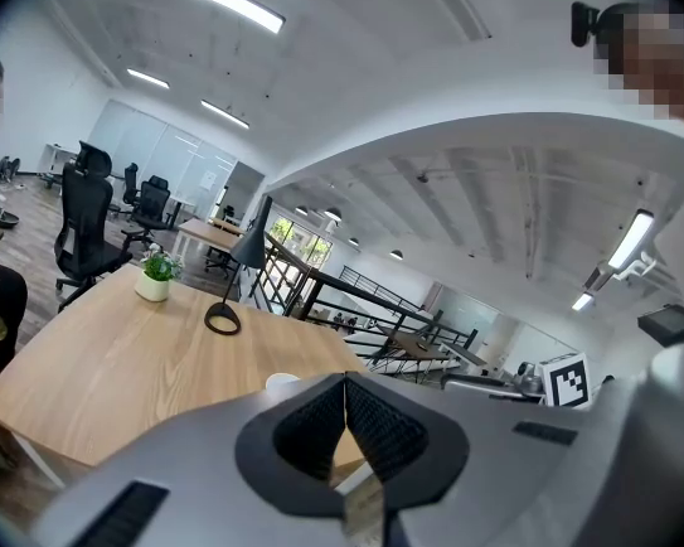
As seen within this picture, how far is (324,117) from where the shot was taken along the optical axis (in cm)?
300.6

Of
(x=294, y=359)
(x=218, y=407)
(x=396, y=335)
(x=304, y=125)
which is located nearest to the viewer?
(x=218, y=407)

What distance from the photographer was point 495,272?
4.652m

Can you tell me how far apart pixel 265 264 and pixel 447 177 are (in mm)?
3662

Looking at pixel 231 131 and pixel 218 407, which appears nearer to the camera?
pixel 218 407

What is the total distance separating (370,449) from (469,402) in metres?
0.054

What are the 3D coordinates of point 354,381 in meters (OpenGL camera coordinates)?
(0.007, -0.059, -0.095)

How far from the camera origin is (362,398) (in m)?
0.088

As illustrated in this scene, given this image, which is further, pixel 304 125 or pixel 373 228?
pixel 373 228

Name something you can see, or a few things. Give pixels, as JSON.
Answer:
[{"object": "plate", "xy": [281, 382]}]

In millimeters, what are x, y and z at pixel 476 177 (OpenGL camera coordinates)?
(2216, 1591, -2554)

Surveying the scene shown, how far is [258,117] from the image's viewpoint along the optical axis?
12.158ft

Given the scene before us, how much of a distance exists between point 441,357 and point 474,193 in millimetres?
2931

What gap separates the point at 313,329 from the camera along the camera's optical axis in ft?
3.479

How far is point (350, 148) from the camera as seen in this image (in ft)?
5.305

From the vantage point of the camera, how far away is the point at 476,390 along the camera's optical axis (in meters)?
0.182

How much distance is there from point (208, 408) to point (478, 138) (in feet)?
4.458

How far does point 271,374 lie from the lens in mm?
550
